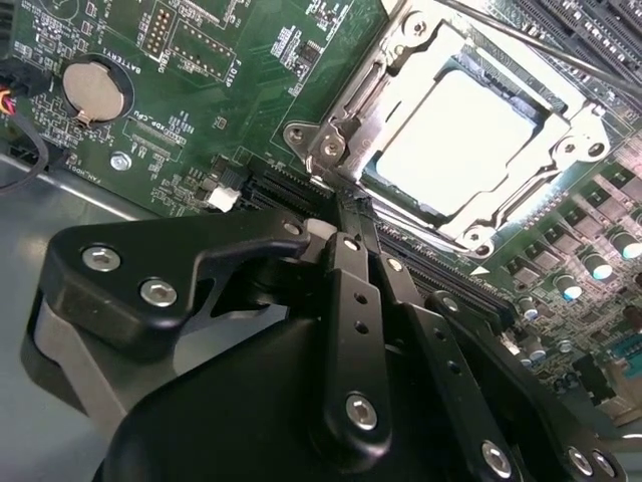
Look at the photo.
real distance the lever hook at (317, 170) to the green motherboard at (251, 80) = 3.8 cm
the lever hook at (317, 170) distance to camera = 14.8 cm
the surface at (540, 302) ↔ the coin battery at (94, 88) distance = 20.6 cm
the green motherboard at (251, 80) distance from lens = 13.5 cm
farther one between the thin lever rod at (542, 48) and the surface at (83, 201) = the surface at (83, 201)
distance from camera to the coin battery at (94, 88) = 13.2 cm
3D distance between the surface at (335, 128) and the thin lever rod at (542, 48) = 6.9 cm
